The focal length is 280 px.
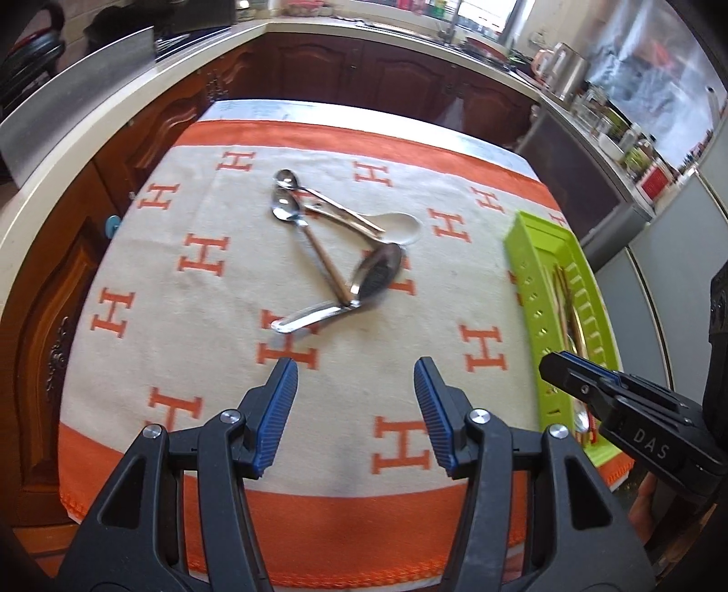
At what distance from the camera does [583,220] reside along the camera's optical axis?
2.088ft

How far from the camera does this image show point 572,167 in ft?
2.188

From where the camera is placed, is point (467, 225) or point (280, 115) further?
point (280, 115)

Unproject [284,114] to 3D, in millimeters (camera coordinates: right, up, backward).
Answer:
(-120, 283, -389)

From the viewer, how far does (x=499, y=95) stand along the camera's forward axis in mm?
804

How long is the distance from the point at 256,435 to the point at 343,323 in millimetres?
154

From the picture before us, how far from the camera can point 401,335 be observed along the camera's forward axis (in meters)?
0.228

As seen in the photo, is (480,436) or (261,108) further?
(261,108)

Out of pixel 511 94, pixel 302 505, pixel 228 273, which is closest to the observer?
pixel 302 505

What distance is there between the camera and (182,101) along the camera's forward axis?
383mm

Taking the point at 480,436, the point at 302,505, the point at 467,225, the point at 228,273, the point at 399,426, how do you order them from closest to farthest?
the point at 480,436
the point at 302,505
the point at 399,426
the point at 228,273
the point at 467,225

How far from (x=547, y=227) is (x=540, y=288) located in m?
0.121

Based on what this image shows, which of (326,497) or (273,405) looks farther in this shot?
(326,497)

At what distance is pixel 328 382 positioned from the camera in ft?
0.648

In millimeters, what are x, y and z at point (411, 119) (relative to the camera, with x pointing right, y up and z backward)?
(102, 314, -457)

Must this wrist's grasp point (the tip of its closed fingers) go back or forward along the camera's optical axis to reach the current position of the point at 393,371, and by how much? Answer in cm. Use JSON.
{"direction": "forward", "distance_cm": 8.0}

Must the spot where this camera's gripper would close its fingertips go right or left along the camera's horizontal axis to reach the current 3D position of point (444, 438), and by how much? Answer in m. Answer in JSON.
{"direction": "right", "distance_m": 0.026}

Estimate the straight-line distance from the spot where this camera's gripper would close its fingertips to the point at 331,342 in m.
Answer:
0.086

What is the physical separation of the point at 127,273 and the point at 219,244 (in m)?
0.101

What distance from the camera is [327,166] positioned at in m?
0.323

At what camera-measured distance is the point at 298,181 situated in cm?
29.6

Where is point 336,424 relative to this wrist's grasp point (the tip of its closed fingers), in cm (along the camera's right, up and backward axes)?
(-1.5, -6.4, -5.2)

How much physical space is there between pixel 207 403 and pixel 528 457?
0.643 ft

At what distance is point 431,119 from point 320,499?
1168 millimetres

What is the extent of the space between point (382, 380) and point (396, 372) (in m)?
0.013

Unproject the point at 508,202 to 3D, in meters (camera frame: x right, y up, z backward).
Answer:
(0.235, 0.129, -0.374)

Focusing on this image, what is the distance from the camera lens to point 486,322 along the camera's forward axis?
9.90 inches
